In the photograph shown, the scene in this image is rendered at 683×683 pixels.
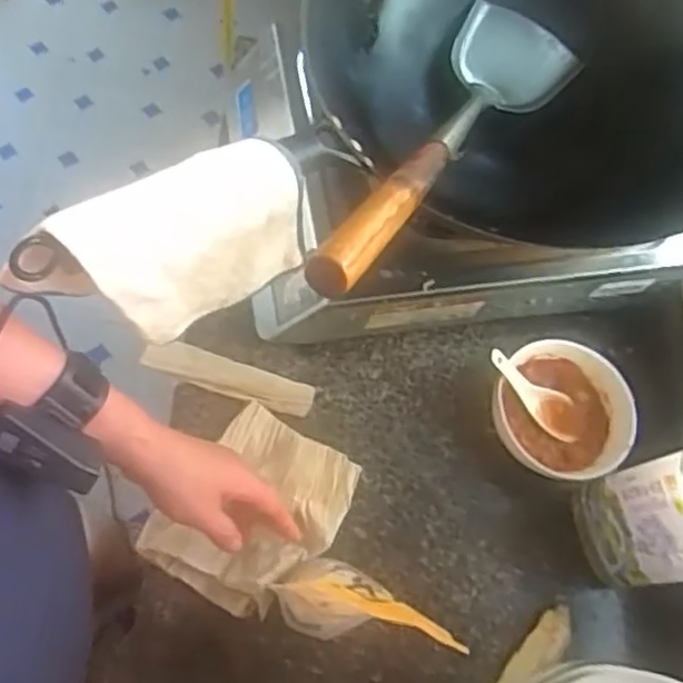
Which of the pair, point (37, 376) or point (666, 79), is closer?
point (37, 376)

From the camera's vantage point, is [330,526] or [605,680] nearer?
[605,680]

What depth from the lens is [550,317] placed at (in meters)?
0.728

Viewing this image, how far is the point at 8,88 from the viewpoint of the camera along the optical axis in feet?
5.067

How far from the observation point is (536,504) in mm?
672

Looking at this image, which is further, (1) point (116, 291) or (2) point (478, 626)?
(2) point (478, 626)

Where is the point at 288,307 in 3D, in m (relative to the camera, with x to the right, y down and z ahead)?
(-0.045, -0.030, 0.611)

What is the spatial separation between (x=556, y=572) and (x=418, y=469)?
13.5 centimetres

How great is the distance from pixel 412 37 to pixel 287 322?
10.41 inches

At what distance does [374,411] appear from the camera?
679 millimetres

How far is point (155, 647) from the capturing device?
1.942 feet

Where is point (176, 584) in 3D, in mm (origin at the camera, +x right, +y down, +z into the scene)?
(-135, 194, 607)

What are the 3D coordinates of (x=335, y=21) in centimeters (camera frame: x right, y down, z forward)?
(-0.5, -25.4, 56.2)

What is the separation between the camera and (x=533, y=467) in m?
0.645

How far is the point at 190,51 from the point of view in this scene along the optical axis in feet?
5.403

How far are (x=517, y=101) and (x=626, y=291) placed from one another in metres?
0.193

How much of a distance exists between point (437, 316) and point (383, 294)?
3.08 inches

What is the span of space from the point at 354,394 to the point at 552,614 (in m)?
0.229

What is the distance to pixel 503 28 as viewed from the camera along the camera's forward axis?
630mm

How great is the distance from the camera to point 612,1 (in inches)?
23.76

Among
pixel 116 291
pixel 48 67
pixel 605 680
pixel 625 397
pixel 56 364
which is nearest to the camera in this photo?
pixel 116 291

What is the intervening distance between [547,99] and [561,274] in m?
0.147

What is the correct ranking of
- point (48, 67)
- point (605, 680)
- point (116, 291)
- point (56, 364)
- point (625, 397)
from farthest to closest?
1. point (48, 67)
2. point (625, 397)
3. point (605, 680)
4. point (56, 364)
5. point (116, 291)
